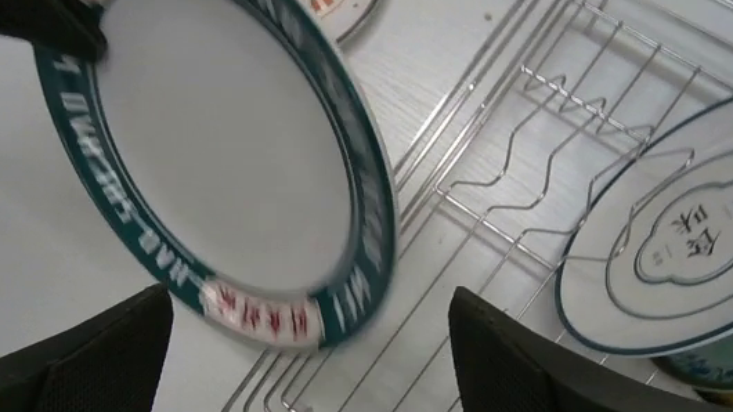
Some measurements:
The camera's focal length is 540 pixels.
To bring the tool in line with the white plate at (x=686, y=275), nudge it right.
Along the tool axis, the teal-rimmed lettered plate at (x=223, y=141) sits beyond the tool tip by 98 mm.
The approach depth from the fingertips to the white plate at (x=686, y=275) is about 83 mm.
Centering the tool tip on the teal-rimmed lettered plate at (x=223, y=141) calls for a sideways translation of 41 mm left.
